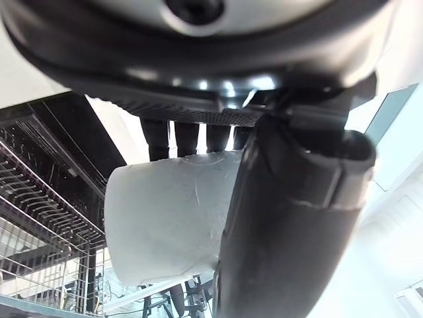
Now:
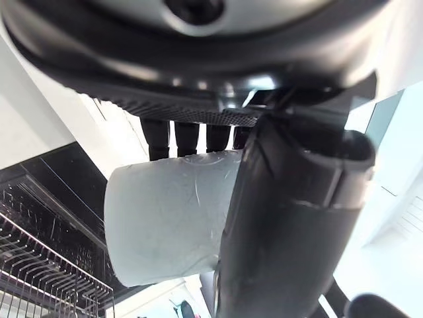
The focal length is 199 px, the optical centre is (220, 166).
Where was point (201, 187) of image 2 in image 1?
moved
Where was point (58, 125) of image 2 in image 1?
hidden
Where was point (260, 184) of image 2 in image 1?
on the gripper
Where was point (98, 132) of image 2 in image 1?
hidden
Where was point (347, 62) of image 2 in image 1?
on the gripper
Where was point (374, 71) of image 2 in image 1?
on the gripper
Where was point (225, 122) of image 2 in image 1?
on the gripper
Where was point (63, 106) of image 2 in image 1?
hidden
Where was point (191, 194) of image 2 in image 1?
moved
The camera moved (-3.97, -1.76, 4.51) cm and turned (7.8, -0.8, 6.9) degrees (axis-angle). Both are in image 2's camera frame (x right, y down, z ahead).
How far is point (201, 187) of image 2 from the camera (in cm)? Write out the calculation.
Match in image 1: it moved, so can't triangulate
Estimated depth ≈ 10.0 cm
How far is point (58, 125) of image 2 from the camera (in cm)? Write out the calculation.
Match in image 1: hidden, so can't triangulate
Estimated depth ≈ 30.2 cm
